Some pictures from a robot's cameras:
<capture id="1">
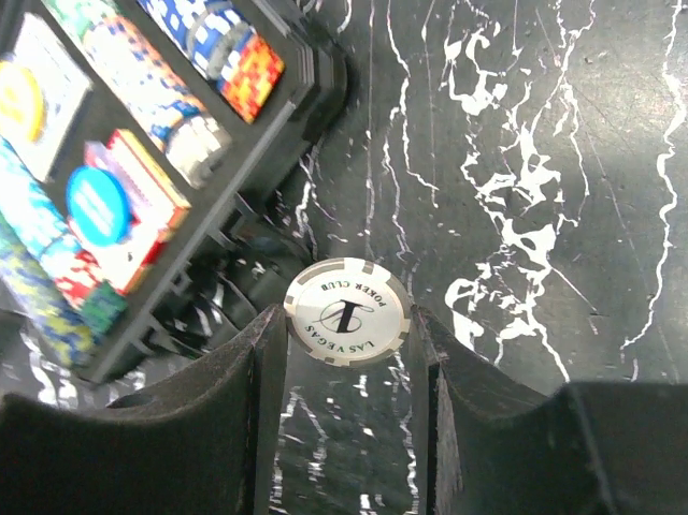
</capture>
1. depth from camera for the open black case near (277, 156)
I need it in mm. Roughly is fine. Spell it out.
two hundred seventy-two millimetres
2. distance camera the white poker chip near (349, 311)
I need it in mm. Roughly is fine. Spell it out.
one hundred forty-seven millimetres
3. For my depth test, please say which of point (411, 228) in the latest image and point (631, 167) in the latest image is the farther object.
point (411, 228) in the latest image
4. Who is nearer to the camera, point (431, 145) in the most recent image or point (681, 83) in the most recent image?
point (681, 83) in the most recent image
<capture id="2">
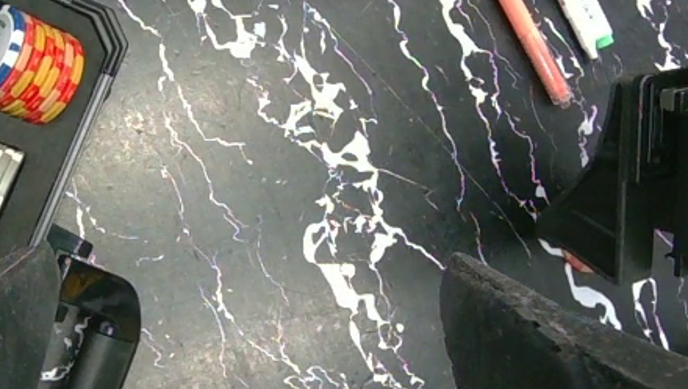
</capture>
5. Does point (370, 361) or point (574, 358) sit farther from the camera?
point (370, 361)
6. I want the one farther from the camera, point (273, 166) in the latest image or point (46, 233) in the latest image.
point (273, 166) in the latest image
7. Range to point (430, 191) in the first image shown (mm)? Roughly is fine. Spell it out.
two hundred sixty-eight millimetres
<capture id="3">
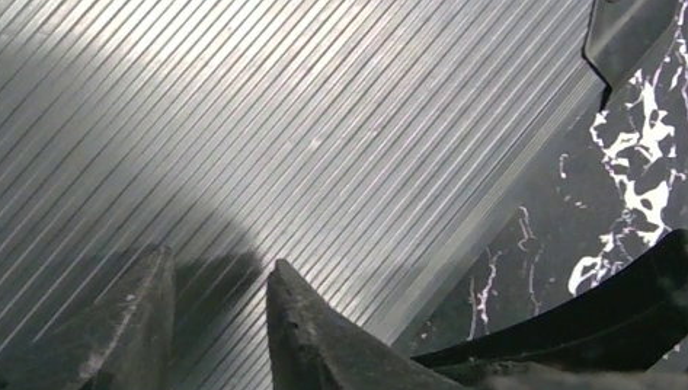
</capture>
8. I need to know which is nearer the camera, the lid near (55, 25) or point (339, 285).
the lid near (55, 25)
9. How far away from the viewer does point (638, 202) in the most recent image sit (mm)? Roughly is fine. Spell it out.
three hundred forty-seven millimetres
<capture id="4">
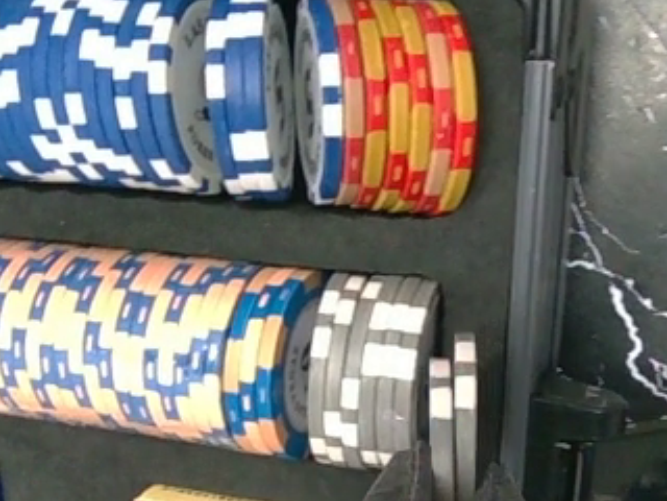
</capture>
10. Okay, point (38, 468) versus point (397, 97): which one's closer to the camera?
point (397, 97)
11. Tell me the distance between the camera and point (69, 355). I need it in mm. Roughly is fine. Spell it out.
one hundred eighty-seven millimetres
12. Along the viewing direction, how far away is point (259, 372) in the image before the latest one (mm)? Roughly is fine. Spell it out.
one hundred sixty millimetres
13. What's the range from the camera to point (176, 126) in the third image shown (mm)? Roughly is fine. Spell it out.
one hundred forty-two millimetres
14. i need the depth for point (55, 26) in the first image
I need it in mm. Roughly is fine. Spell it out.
three hundred fourteen millimetres
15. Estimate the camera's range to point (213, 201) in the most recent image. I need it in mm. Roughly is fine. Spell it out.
one hundred ninety millimetres
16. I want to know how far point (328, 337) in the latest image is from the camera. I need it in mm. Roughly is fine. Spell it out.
one hundred seventy-one millimetres
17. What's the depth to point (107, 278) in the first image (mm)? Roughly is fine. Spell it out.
three hundred thirty-eight millimetres
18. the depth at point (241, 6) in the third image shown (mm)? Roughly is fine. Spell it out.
one hundred forty-four millimetres
